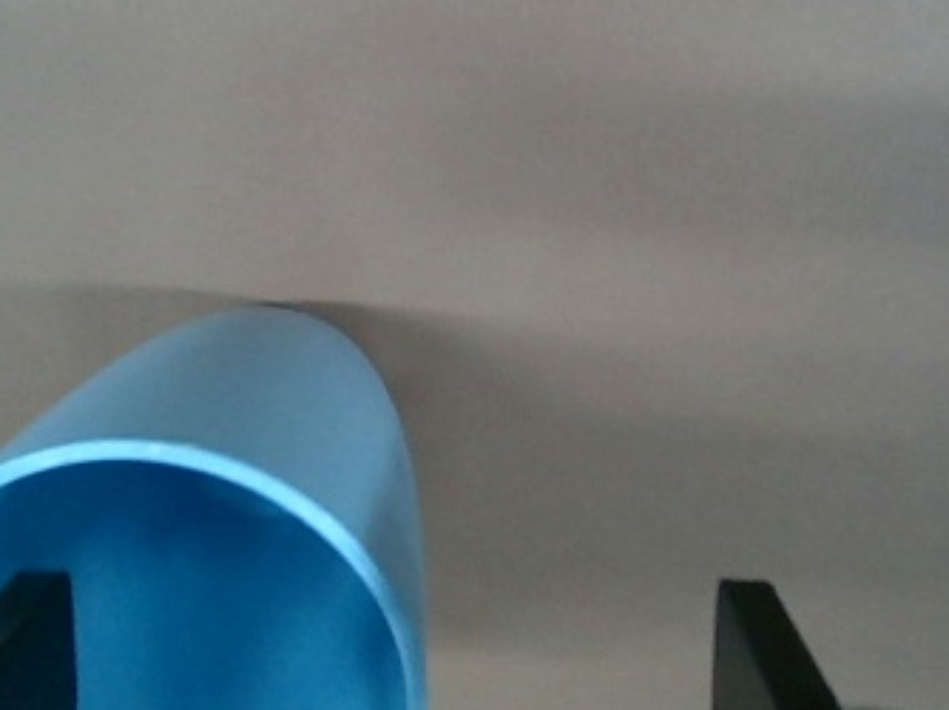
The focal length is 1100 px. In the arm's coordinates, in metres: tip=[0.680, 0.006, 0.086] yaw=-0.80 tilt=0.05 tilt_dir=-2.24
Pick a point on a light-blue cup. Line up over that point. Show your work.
Light-blue cup: at (271, 683)
Spot straight below the gripper: (403, 603)
Offset right in the image ≈ -0.027 m
Offset up in the image ≈ -0.036 m
Image right, in the arm's axes = (cos(yaw), sin(yaw)) = (cos(-0.80), sin(-0.80)) = (0.697, -0.717)
Image up, in the arm's axes = (-sin(yaw), cos(yaw)) = (0.717, 0.697)
Move = offset right × image right + offset up × image up = -0.027 × (0.697, -0.717) + (-0.036) × (0.717, 0.697) = (-0.045, -0.006) m
New position = tip + move = (0.680, 0.006) + (-0.045, -0.006) = (0.635, 0.000) m
Length of the move = √((-0.045)² + (-0.006)²) = 0.045 m
Lined up to begin with (within 0.02 m)? 0.045 ≥ 0.02, so no
